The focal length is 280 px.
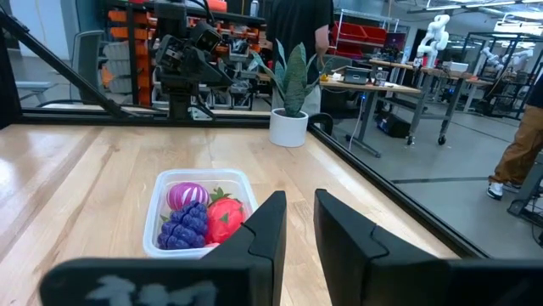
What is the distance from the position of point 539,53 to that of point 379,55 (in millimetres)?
3674

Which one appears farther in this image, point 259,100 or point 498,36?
point 498,36

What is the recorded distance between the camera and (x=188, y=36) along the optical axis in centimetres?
57.6

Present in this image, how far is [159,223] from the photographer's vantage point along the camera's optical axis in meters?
0.302

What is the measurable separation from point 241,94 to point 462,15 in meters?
5.420

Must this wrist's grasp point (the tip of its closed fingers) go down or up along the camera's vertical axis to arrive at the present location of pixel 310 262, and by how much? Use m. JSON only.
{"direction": "down", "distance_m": 0.110}

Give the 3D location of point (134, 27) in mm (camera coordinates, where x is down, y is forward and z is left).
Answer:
(-1146, 2432, 1238)

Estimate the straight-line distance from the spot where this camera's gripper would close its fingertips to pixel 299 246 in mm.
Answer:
265

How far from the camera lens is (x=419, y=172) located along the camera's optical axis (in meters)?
2.920

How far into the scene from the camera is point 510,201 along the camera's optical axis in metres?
2.511

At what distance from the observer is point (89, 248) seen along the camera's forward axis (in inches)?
12.10

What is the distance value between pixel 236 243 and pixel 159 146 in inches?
22.70

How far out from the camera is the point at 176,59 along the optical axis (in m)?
0.514

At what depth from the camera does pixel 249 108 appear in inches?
101.39

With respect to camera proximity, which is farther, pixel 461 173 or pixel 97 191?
pixel 461 173

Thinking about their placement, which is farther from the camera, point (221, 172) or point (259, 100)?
point (259, 100)

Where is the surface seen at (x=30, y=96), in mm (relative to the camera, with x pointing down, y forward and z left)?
(-354, 1625, 1452)

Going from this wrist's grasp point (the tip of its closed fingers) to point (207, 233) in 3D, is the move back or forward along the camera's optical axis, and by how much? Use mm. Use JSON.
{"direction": "forward", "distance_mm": 191}

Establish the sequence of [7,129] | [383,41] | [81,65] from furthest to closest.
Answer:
[383,41]
[81,65]
[7,129]

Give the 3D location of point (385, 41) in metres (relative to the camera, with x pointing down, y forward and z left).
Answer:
(-1.990, 4.738, -1.982)

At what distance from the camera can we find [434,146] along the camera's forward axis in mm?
3836

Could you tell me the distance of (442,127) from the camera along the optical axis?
159.98 inches

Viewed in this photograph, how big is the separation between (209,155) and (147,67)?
7.786 ft

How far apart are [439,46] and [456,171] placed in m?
1.539

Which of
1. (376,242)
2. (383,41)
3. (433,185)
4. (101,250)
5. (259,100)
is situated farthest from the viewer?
(383,41)

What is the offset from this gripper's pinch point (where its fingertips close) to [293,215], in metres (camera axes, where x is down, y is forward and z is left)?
(0.073, 0.307, -0.021)

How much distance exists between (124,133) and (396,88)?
9.721 ft
